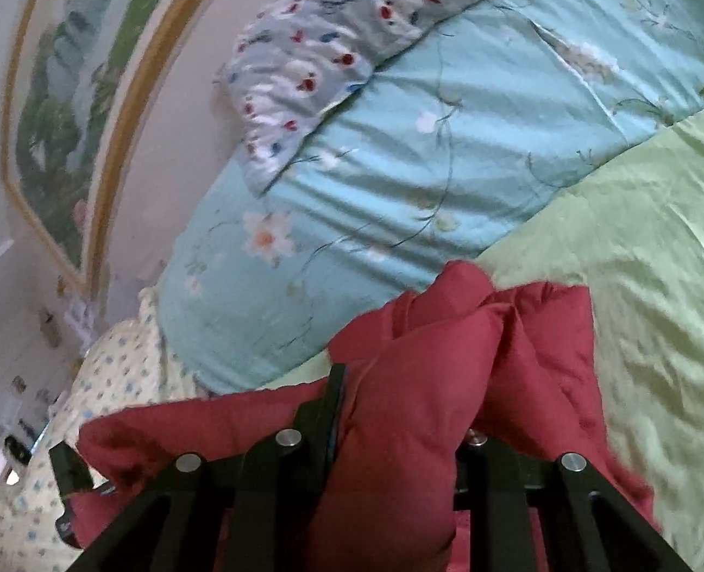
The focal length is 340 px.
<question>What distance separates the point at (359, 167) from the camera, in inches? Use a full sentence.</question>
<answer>The z-distance from the camera to the point at (359, 167) is 17.8 in.</answer>
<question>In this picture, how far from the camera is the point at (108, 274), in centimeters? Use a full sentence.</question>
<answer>The distance from the camera to the point at (108, 274) is 120.5 cm.</answer>
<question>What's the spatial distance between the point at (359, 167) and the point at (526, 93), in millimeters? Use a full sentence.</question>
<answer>Taking depth into account, the point at (359, 167) and the point at (526, 93) are 256 mm apart.</answer>
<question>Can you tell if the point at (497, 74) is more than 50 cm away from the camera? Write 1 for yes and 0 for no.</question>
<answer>0</answer>
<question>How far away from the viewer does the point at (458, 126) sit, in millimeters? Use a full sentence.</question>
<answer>Seen from the camera, the point at (458, 126) lies at a depth of 387 mm.</answer>
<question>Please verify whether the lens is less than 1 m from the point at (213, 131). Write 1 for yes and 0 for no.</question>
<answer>1</answer>
